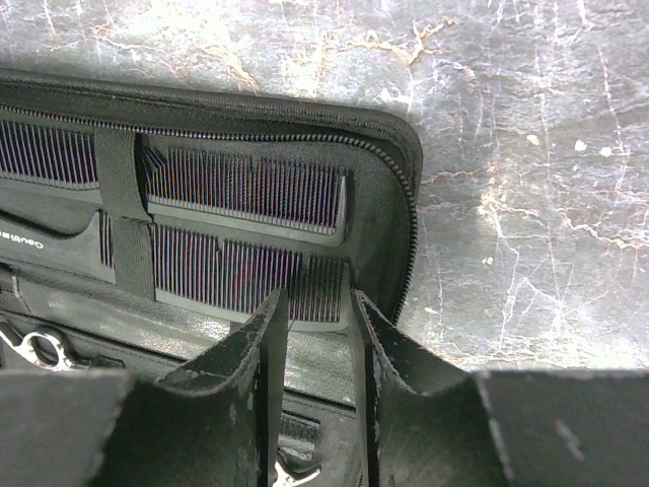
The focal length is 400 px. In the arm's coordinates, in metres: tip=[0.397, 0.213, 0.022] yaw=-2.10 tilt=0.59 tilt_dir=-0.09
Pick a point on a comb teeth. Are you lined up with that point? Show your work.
Comb teeth: at (48, 156)
Where the gripper would land: (318, 298)
Offset right in the image ≈ -0.110 m
Offset up in the image ≈ 0.051 m
Image right, in the arm's axes = (cos(yaw), sin(yaw)) = (cos(-2.10), sin(-2.10)) = (-0.505, -0.863)
Image up, in the arm's axes = (-sin(yaw), cos(yaw)) = (0.863, -0.505)
Move = offset right * image right + offset up * image up = -0.110 * (-0.505, -0.863) + 0.051 * (0.863, -0.505) = (0.100, 0.069) m
Target = tip + move = (0.397, 0.213) + (0.100, 0.069) = (0.497, 0.282) m
Length of the move = sqrt(0.100^2 + 0.069^2) = 0.121 m
Lined up (within 0.02 m)? 0.121 >= 0.02, so no
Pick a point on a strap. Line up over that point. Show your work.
Strap: at (114, 144)
Where the gripper would land: (318, 298)
Offset right in the image ≈ -0.076 m
Offset up in the image ≈ 0.056 m
Image right, in the arm's axes = (cos(yaw), sin(yaw)) = (cos(-2.10), sin(-2.10)) = (-0.505, -0.863)
Image up, in the arm's axes = (-sin(yaw), cos(yaw)) = (0.863, -0.505)
Move = offset right * image right + offset up * image up = -0.076 * (-0.505, -0.863) + 0.056 * (0.863, -0.505) = (0.087, 0.037) m
Target = tip + move = (0.397, 0.213) + (0.087, 0.037) = (0.484, 0.250) m
Length of the move = sqrt(0.087^2 + 0.037^2) = 0.095 m
Lined up already (within 0.02 m)? 0.095 >= 0.02, so no
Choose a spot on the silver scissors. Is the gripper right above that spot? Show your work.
Silver scissors: at (25, 345)
Where the gripper would land: (318, 298)
Offset right in the image ≈ -0.163 m
Offset up in the image ≈ -0.050 m
Image right, in the arm's axes = (cos(yaw), sin(yaw)) = (cos(-2.10), sin(-2.10)) = (-0.505, -0.863)
Image up, in the arm's axes = (-sin(yaw), cos(yaw)) = (0.863, -0.505)
Move = offset right * image right + offset up * image up = -0.163 * (-0.505, -0.863) + (-0.050) * (0.863, -0.505) = (0.039, 0.166) m
Target = tip + move = (0.397, 0.213) + (0.039, 0.166) = (0.436, 0.379) m
Length of the move = sqrt(0.039^2 + 0.166^2) = 0.171 m
Lined up (within 0.02 m)? 0.171 >= 0.02, so no
